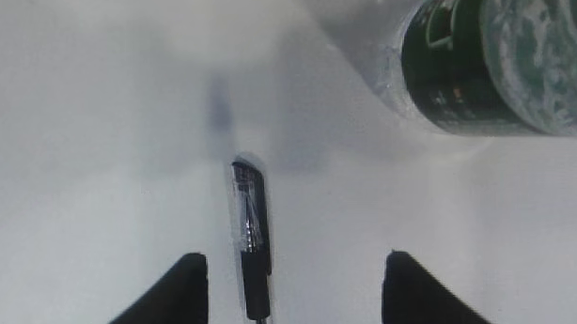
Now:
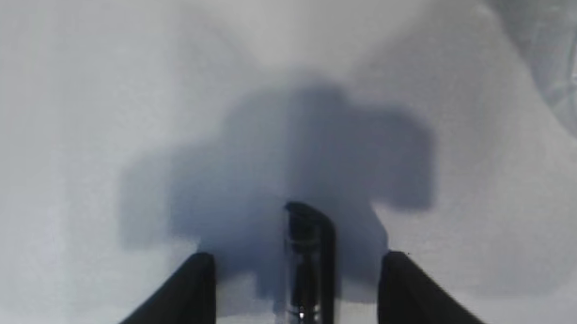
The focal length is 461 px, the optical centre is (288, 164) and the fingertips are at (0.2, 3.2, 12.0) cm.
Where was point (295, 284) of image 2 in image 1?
[243, 211]
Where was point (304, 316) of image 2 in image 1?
[250, 231]
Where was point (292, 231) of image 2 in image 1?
[237, 177]
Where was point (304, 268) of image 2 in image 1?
[246, 198]
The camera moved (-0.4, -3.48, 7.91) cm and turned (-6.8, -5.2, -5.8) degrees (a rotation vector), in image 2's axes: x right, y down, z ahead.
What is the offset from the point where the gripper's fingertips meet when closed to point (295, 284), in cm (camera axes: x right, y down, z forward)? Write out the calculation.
Same point in image 1: (243, 211)
Lens distortion: small
With the camera's turn undone = (243, 211) rotated by (6.8, 5.2, 5.8) degrees = (283, 153)
Disparity in y = 153 - 284 = -131 px
Pixels from centre = 153 - 164 = -11 px
Depth = (focal length * move down - pixels from centre * move ahead) / disparity = (461 * (-3.48) - (-11) * 7.91) / (-131) = (-1604.28 - (-87.01)) / (-131) = -1517.27 / (-131) = 11.6 cm
Right of the camera = (x - centre x) * depth / focal length = (295 - 288) * 11.6 / 461 = 0.2 cm
Down from the camera = (y - centre y) * depth / focal length = (284 - 164) * 11.6 / 461 = 3.0 cm
Offset = (right, down, depth) - fingertips = (0.2, 3.0, 11.6) - (0.2, 3.2, 12.0) = (0.0, -0.2, -0.4) cm
Between the fingers? yes
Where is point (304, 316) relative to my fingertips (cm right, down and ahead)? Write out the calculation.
Same point in image 1: (250, 231)
Lens distortion: small
With the camera's turn undone = (250, 231) rotated by (6.8, 5.2, 5.8) degrees = (288, 174)
Disparity in y = 174 - 316 = -142 px
Pixels from centre = 174 - 164 = 10 px
Depth = (focal length * move down - pixels from centre * move ahead) / disparity = (461 * (-3.48) - 10 * 7.91) / (-142) = (-1604.28 - 79.1) / (-142) = -1683.38 / (-142) = 11.9 cm
Right of the camera = (x - centre x) * depth / focal length = (304 - 288) * 11.9 / 461 = 0.4 cm
Down from the camera = (y - centre y) * depth / focal length = (316 - 164) * 11.9 / 461 = 3.9 cm
Offset = (right, down, depth) - fingertips = (0.4, 3.9, 11.9) - (0.2, 3.2, 12.0) = (0.2, 0.7, -0.1) cm
Between the fingers? yes
